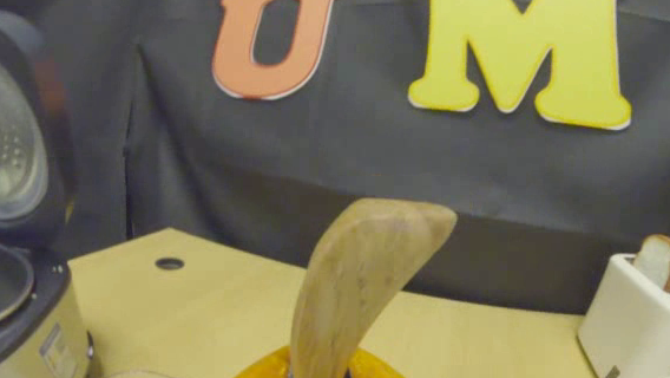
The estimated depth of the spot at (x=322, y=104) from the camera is 709 mm.
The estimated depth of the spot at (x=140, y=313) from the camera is 471 mm.
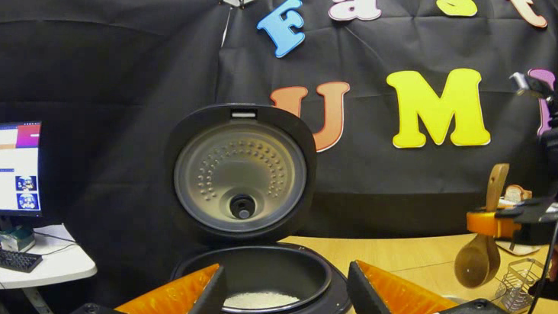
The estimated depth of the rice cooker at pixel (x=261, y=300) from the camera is 355 mm.
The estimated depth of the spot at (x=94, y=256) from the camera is 656 mm.
